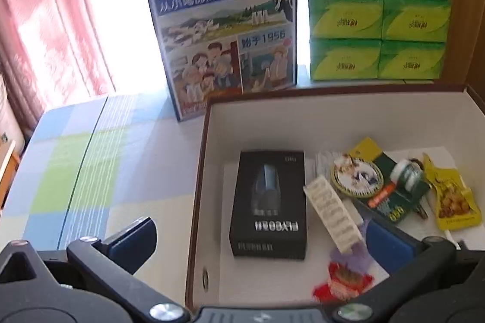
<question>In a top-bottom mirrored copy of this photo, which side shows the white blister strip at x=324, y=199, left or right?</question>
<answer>Right</answer>
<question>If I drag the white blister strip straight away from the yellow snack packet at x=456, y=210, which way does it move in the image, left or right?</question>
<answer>Left</answer>
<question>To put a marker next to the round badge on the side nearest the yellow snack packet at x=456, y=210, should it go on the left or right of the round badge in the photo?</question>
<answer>Right</answer>
